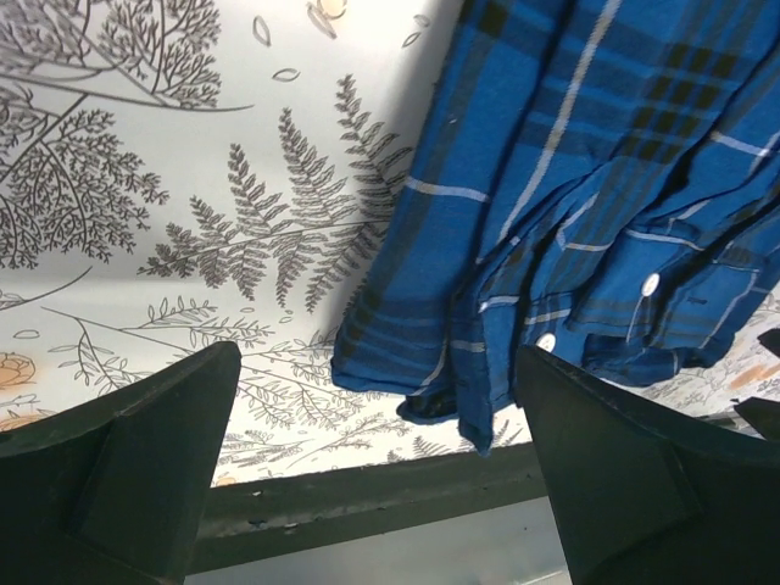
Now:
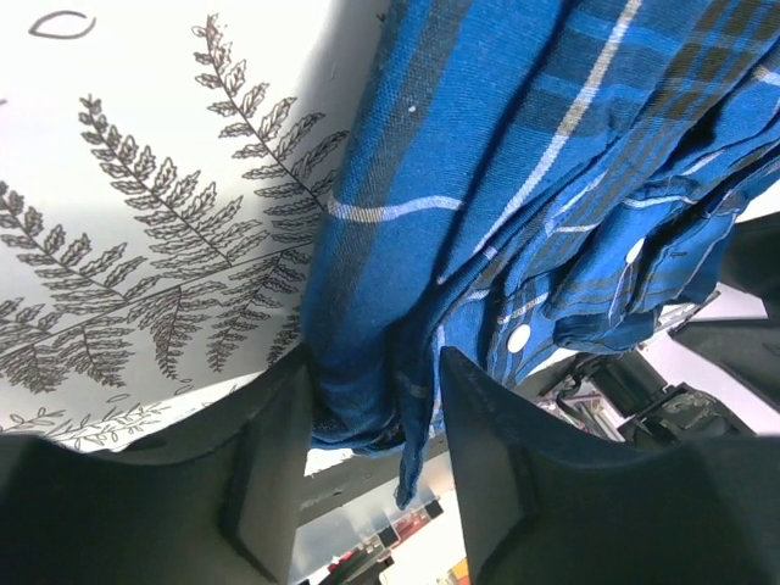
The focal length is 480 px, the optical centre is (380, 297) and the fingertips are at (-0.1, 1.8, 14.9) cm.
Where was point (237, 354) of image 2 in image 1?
[324, 300]
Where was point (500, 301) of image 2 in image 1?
[527, 304]
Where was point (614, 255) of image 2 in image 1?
[626, 280]
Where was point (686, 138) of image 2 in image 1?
[669, 181]
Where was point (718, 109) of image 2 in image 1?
[689, 160]
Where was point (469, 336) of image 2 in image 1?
[504, 336]
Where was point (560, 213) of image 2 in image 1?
[567, 226]
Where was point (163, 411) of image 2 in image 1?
[269, 334]
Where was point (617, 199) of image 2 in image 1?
[616, 224]
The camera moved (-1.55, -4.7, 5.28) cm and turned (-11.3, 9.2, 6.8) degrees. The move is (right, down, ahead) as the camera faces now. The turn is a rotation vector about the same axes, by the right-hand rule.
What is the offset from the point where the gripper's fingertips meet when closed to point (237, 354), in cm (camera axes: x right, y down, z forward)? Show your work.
Same point in image 1: (324, 300)
Lens distortion: small
Corrected for the turn = (324, 300) rotated by (11.3, -9.2, -6.8) degrees = (237, 215)
Disparity in y = 215 - 354 = -139 px
Pixels from centre = 215 - 297 = -82 px
Depth = (focal length · move down - pixels from centre · move ahead) / disparity = (480 · (-4.7) - (-82) · 5.28) / (-139) = (-2256 - (-432.96)) / (-139) = -1823.04 / (-139) = 13.1 cm
Right of the camera = (x - centre x) · depth / focal length = (237 - 380) · 13.1 / 480 = -3.9 cm
Down from the camera = (y - centre y) · depth / focal length = (354 - 297) · 13.1 / 480 = 1.6 cm
Offset = (right, down, depth) - fingertips = (-3.9, 1.6, 13.1) - (-0.1, 1.8, 14.9) = (-3.8, -0.2, -1.8) cm
Would the fingertips close on that exact spot? maybe
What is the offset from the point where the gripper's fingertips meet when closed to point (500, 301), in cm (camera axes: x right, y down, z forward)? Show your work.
Same point in image 1: (527, 304)
Lens distortion: small
Corrected for the turn = (527, 304) rotated by (11.3, -9.2, -6.8) degrees = (442, 197)
Disparity in y = 197 - 301 = -104 px
Pixels from centre = 197 - 297 = -100 px
Depth = (focal length · move down - pixels from centre · move ahead) / disparity = (480 · (-4.7) - (-100) · 5.28) / (-104) = (-2256 - (-528)) / (-104) = -1728 / (-104) = 16.6 cm
Right of the camera = (x - centre x) · depth / focal length = (500 - 380) · 16.6 / 480 = 4.2 cm
Down from the camera = (y - centre y) · depth / focal length = (301 - 297) · 16.6 / 480 = 0.1 cm
Offset = (right, down, depth) - fingertips = (4.2, 0.1, 16.6) - (-0.1, 1.8, 14.9) = (4.3, -1.7, 1.7) cm
Would the fingertips close on that exact spot? no
